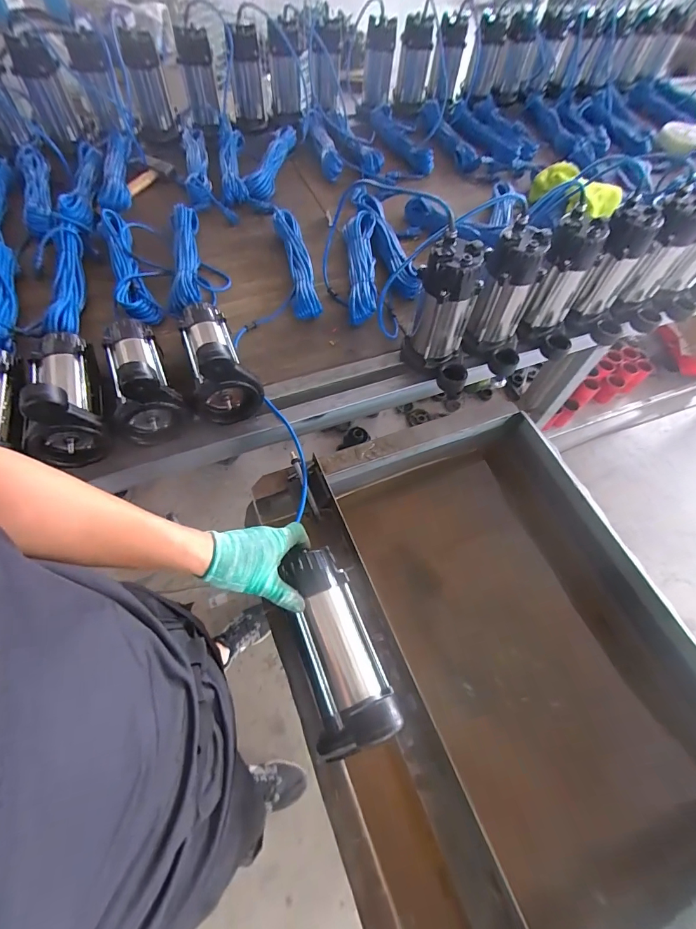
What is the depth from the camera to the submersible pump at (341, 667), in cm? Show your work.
Edges: (322, 549), (363, 749)
True size parallel to the image plane ≈ 24.9 cm
Apparent size = √((363 - 322)² + (749 - 549)²) = 204 px
Focal length ≈ 400 px
Depth = focal length × true size / apparent size = 400 × 24.9 / 204 = 48.8 cm
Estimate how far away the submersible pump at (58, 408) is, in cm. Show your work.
Edges: (57, 332), (67, 468)
True size parallel to the image plane ≈ 22.8 cm
Apparent size = √((67 - 57)² + (468 - 332)²) = 136 px
Depth = focal length × true size / apparent size = 400 × 22.8 / 136 = 67.1 cm
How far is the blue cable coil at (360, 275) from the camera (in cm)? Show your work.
Edges: (358, 210), (362, 325)
True size parallel to the image plane ≈ 27.1 cm
Apparent size = √((362 - 358)² + (325 - 210)²) = 115 px
Depth = focal length × true size / apparent size = 400 × 27.1 / 115 = 94.3 cm
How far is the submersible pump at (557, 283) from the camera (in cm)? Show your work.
Edges: (585, 209), (520, 342)
True size parallel to the image plane ≈ 29.3 cm
Apparent size = √((585 - 520)² + (342 - 209)²) = 148 px
Depth = focal length × true size / apparent size = 400 × 29.3 / 148 = 79.2 cm
